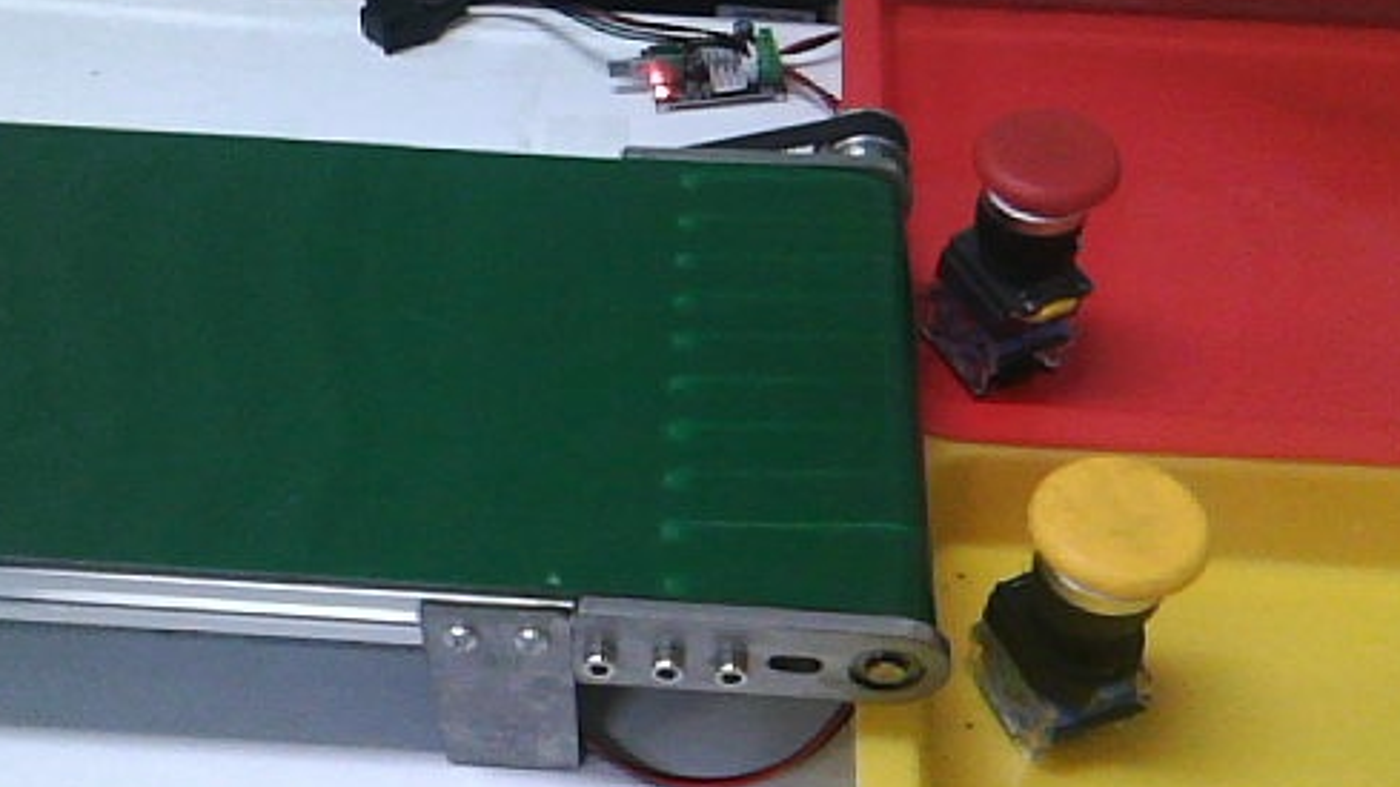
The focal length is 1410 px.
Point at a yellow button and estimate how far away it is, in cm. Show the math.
Location: (1115, 525)
Opposite edges: (1032, 535), (1206, 535)
Span in pixels = 1206 - 1032 = 174 px
Actual span ≈ 3.6 cm
Distance = focal length * actual span / span in pixels = 1410 * 3.6 / 174 = 29.2 cm
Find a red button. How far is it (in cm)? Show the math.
Location: (1046, 164)
Opposite edges: (977, 163), (1117, 163)
Span in pixels = 1117 - 977 = 140 px
Actual span ≈ 3.6 cm
Distance = focal length * actual span / span in pixels = 1410 * 3.6 / 140 = 36.3 cm
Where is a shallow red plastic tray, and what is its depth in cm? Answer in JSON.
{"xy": [1306, 250], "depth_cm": 46.2}
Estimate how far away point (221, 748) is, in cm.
36.1
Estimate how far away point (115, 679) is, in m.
0.37
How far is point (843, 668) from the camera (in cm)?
30.6
